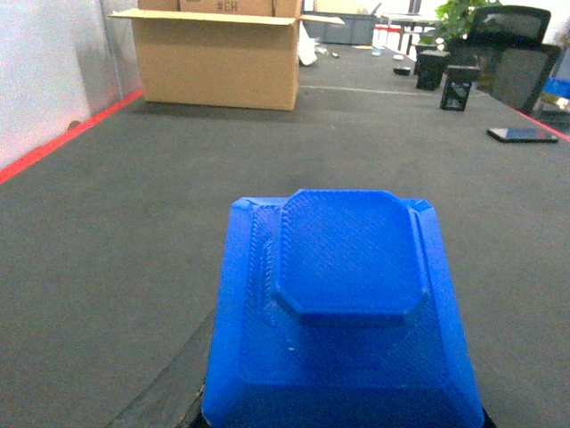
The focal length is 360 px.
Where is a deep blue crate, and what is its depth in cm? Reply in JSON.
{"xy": [313, 250], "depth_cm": 6.5}
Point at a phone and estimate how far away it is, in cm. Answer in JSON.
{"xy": [503, 134], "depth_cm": 98.5}
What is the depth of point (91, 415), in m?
0.301
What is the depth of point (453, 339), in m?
0.064
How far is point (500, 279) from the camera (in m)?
0.475
